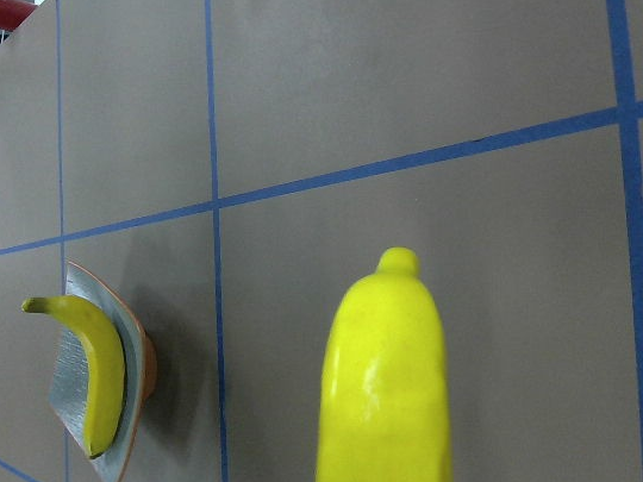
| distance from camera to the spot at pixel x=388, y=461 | 12.6 centimeters. |
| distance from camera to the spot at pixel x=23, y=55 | 99.7 centimeters. |
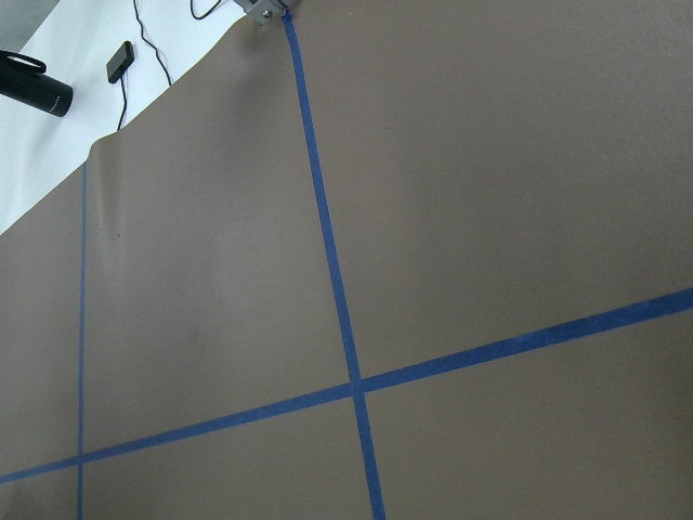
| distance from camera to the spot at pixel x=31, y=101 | 103.2 centimeters. |
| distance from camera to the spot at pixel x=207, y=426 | 45.1 centimeters. |
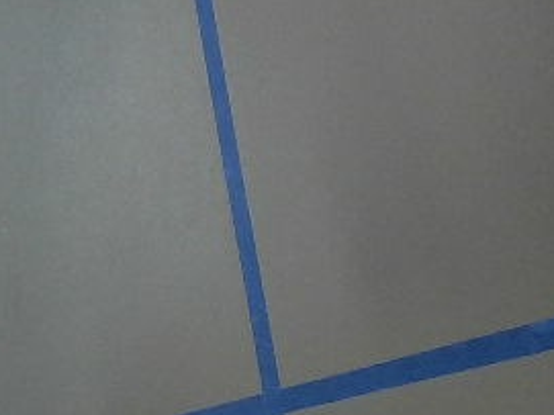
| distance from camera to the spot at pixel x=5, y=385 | 51.9 centimeters. |
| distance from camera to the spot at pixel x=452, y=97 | 33.6 centimeters. |
